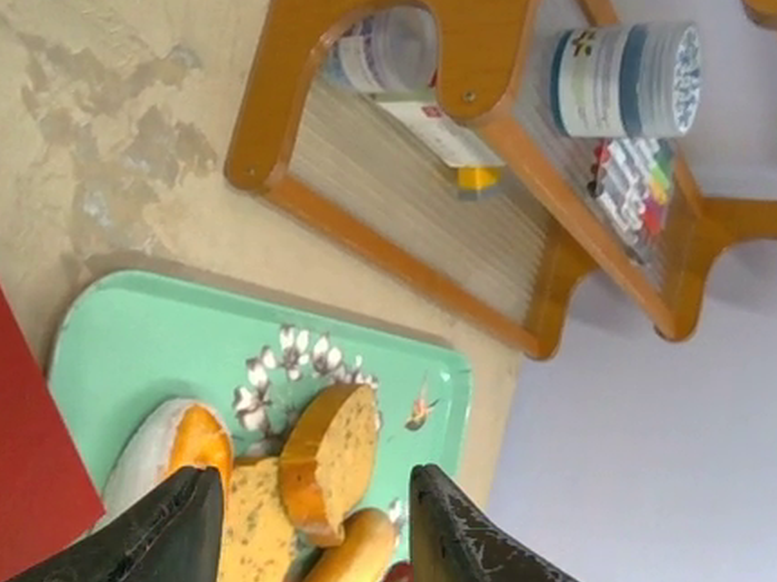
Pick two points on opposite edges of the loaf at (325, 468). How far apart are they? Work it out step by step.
Real span ≈ 11.6 cm
Edge pixels: (296, 527), (367, 385)
Span in the image = sqrt((367 - 296)^2 + (527 - 385)^2) = 159 px
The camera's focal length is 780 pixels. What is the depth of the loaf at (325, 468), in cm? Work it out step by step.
Depth = focal length * real span / span in the image = 780 * 11.6 / 159 = 56.9 cm
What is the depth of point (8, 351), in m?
0.297
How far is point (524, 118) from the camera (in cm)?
43.8
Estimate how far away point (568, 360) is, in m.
0.865
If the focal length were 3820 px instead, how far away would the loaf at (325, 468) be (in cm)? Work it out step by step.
Depth = focal length * real span / span in the image = 3820 * 11.6 / 159 = 278.7 cm
